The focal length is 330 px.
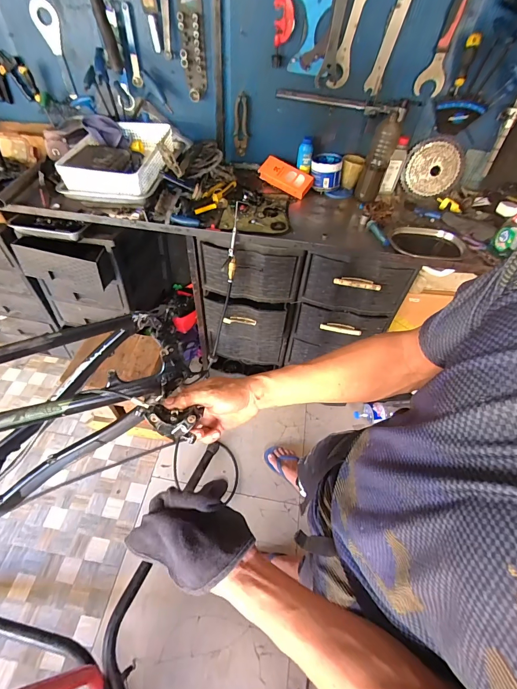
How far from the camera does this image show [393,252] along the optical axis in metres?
0.894

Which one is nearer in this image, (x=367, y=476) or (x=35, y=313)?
(x=367, y=476)

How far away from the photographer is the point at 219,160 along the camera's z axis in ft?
3.434

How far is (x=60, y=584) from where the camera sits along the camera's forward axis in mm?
1106

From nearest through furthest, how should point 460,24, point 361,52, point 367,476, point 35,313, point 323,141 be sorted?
point 367,476
point 460,24
point 361,52
point 323,141
point 35,313

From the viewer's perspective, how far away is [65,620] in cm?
105.1

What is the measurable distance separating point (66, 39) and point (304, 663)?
1514mm

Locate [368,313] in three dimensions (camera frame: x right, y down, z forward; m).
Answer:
(0.362, -0.108, 1.088)

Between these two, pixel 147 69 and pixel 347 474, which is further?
pixel 147 69

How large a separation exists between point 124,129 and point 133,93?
120 millimetres

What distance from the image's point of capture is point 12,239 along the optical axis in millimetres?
1052

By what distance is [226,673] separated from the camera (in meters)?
1.011

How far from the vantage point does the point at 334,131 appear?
1.055 m

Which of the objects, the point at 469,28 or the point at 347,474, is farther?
the point at 469,28

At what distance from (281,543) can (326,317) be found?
816mm

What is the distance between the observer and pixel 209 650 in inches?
40.59

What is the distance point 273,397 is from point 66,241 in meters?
0.959

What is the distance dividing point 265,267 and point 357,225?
31.4cm

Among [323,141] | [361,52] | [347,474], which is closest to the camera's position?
[347,474]

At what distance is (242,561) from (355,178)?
111.1 cm

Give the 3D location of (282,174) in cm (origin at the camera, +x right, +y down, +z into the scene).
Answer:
(8.1, -57.9, 107.8)

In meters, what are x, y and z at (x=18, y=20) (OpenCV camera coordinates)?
(-0.715, -0.964, 0.898)

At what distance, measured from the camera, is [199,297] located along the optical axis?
1190 millimetres
